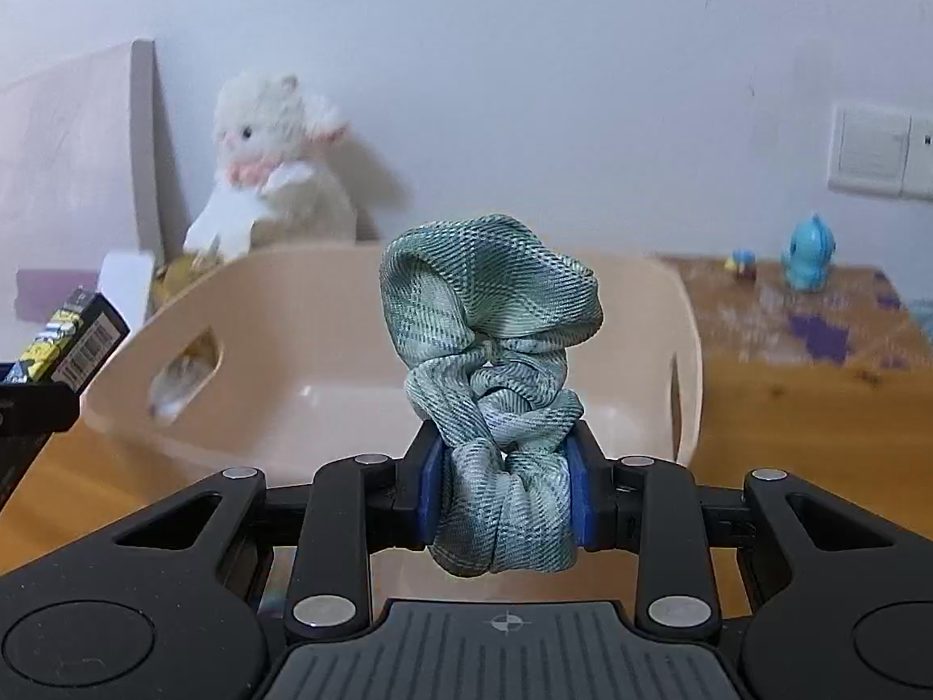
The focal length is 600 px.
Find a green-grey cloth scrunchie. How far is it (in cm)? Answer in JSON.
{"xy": [485, 308], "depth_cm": 14.0}
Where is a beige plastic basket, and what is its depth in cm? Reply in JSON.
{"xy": [301, 387], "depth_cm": 43.2}
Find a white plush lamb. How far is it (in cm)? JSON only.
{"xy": [275, 184], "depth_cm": 53.0}
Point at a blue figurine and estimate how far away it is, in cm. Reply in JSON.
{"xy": [807, 257], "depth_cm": 52.5}
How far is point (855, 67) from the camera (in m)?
0.489
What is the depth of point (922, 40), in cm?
45.6
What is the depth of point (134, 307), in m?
0.387
